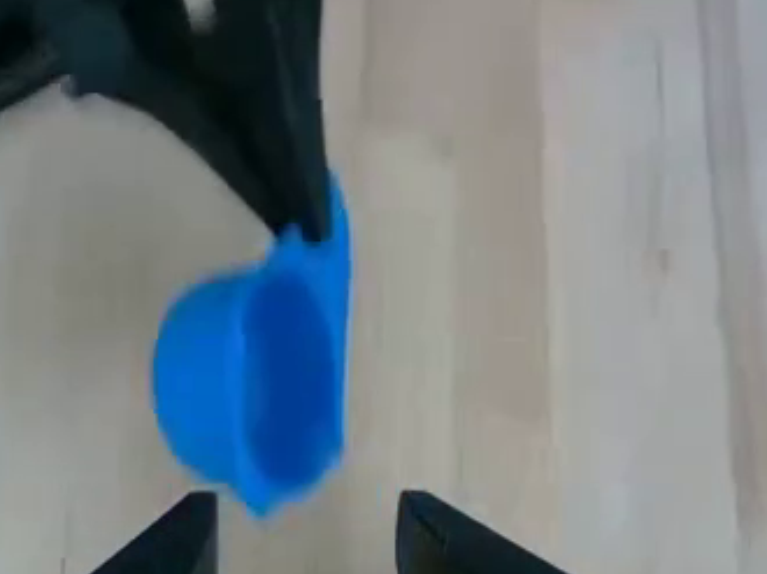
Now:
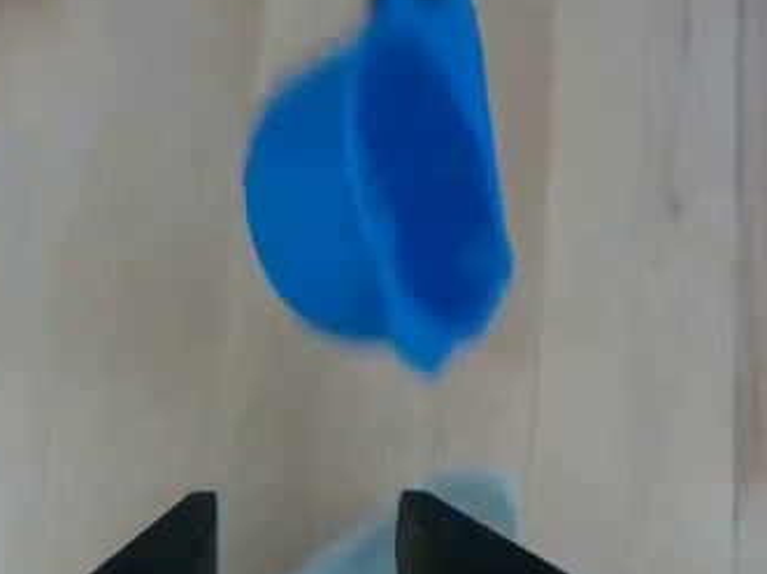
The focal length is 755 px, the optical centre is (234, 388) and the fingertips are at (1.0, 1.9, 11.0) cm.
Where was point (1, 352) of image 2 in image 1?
[10, 426]
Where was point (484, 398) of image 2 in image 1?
[502, 462]
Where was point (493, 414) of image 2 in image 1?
[511, 473]
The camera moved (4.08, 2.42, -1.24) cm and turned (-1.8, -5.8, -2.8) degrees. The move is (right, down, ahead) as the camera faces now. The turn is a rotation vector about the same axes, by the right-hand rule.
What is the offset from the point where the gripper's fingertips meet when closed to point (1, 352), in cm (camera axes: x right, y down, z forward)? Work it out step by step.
Match in image 1: (10, 426)
Lens distortion: small
With the camera's turn undone = (10, 426) rotated by (1.8, 5.8, 2.8) degrees = (90, 393)
Shift in x = 90 - 1 = 89 px
Pixels from centre = 90 - 234 = -144 px
Depth = (focal length · move right - pixels from centre · move ahead) / shift = (755 · 4.08 - (-144) · (-1.24)) / 89 = (3080.4 - 178.56) / 89 = 2901.84 / 89 = 32.6 cm
Right of the camera = (x - centre x) · depth / focal length = (1 - 234) · 32.6 / 755 = -10.1 cm
Down from the camera = (y - centre y) · depth / focal length = (352 - 388) · 32.6 / 755 = -1.6 cm
From the fingertips = (right, down, depth) - fingertips = (-10.1, -1.6, 32.6) - (1.0, 1.9, 11.0) = (-11.1, -3.5, 21.6) cm
Between the fingers? no
